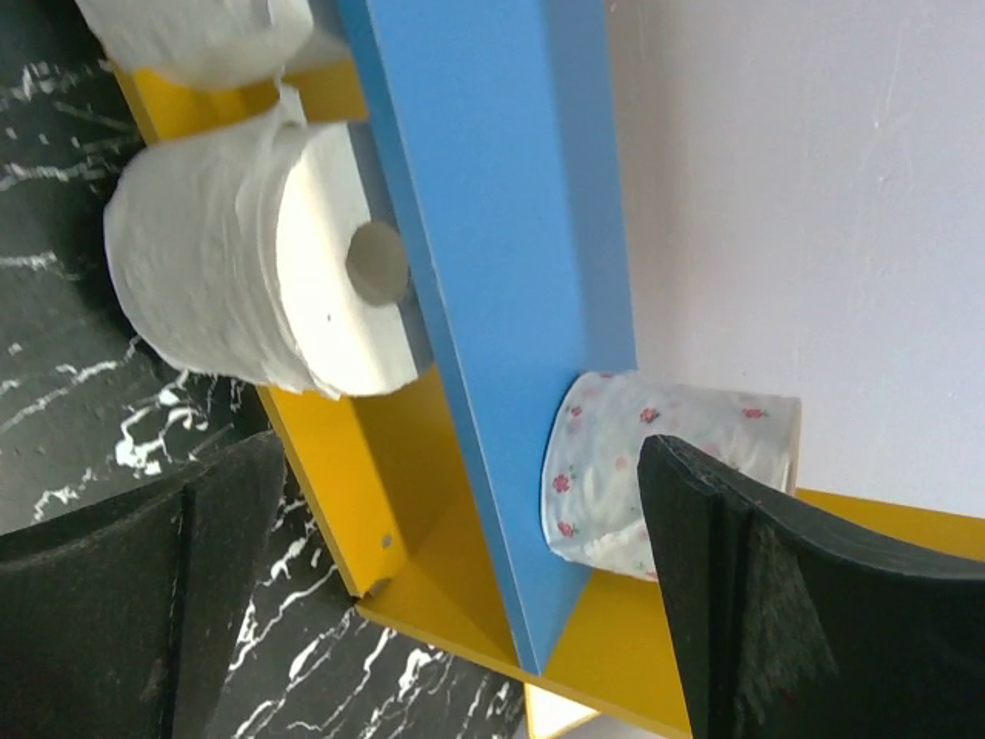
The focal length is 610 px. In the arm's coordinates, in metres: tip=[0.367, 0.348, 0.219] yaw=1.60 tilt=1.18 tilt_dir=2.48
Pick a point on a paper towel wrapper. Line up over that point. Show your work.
Paper towel wrapper: pixel (234, 224)
Spot straight below the gripper: (73, 391)
Offset right in the image ≈ 0.010 m
Offset up in the image ≈ 0.063 m
Image right, in the arm's axes = (cos(yaw), sin(yaw)) = (cos(1.60), sin(1.60)) = (-0.029, 1.000)
Image up, in the arm's axes = (-sin(yaw), cos(yaw)) = (-1.000, -0.029)
Move = offset right · image right + offset up · image up = 0.010 · (-0.029, 1.000) + 0.063 · (-1.000, -0.029) = (-0.063, 0.008) m
Target = tip + move = (0.367, 0.348) + (-0.063, 0.008) = (0.304, 0.356) m
Length of the move = √((-0.063)² + 0.008²) = 0.064 m
Lined up to begin with (within 0.02 m)? 0.064 ≥ 0.02, so no
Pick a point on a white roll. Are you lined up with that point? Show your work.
White roll: pixel (207, 45)
Spot straight below the gripper: (73, 391)
Offset right in the image ≈ 0.018 m
Offset up in the image ≈ 0.131 m
Image right, in the arm's axes = (cos(yaw), sin(yaw)) = (cos(1.60), sin(1.60)) = (-0.029, 1.000)
Image up, in the arm's axes = (-sin(yaw), cos(yaw)) = (-1.000, -0.029)
Move = offset right · image right + offset up · image up = 0.018 · (-0.029, 1.000) + 0.131 · (-1.000, -0.029) = (-0.132, 0.014) m
Target = tip + move = (0.367, 0.348) + (-0.132, 0.014) = (0.235, 0.362) m
Length of the move = √((-0.132)² + 0.014²) = 0.133 m
Lined up (within 0.02 m)? 0.133 ≥ 0.02, so no
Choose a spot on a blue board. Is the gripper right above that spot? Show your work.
Blue board: pixel (487, 93)
Spot straight below the gripper: (73, 391)
Offset right in the image ≈ 0.089 m
Offset up in the image ≈ 0.121 m
Image right, in the arm's axes = (cos(yaw), sin(yaw)) = (cos(1.60), sin(1.60)) = (-0.029, 1.000)
Image up, in the arm's axes = (-sin(yaw), cos(yaw)) = (-1.000, -0.029)
Move = offset right · image right + offset up · image up = 0.089 · (-0.029, 1.000) + 0.121 · (-1.000, -0.029) = (-0.124, 0.085) m
Target = tip + move = (0.367, 0.348) + (-0.124, 0.085) = (0.243, 0.433) m
Length of the move = √((-0.124)² + 0.085²) = 0.150 m
Lined up (within 0.02 m)? 0.150 ≥ 0.02, so no
